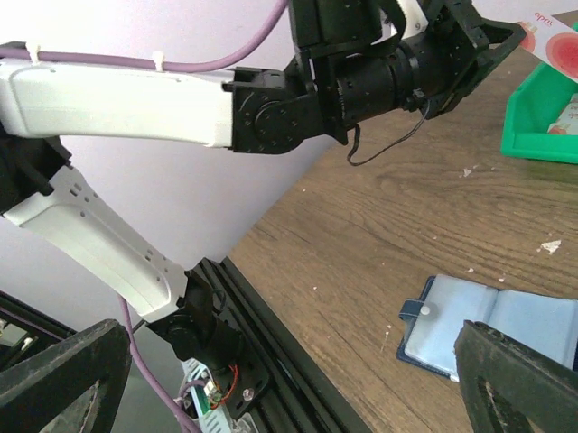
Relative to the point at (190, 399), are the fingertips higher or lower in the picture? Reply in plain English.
The fingertips are higher in the picture.
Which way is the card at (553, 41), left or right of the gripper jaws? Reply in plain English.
Aligning the TCP with the card at (553, 41) requires a shift to the right.
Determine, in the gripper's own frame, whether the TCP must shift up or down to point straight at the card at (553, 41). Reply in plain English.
In the tool frame, the vertical direction toward the card at (553, 41) is up.
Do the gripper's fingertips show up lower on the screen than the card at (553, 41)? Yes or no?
Yes.
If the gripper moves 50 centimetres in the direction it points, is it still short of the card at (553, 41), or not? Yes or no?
No.
